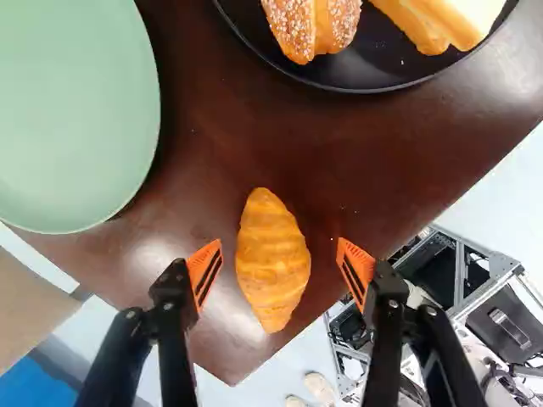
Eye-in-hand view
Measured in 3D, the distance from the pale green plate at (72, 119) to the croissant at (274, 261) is 22 cm.
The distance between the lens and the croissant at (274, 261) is 17 cm.
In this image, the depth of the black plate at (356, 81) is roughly 16 cm.
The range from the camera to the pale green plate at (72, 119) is 18 cm.
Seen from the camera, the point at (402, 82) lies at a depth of 16 cm.
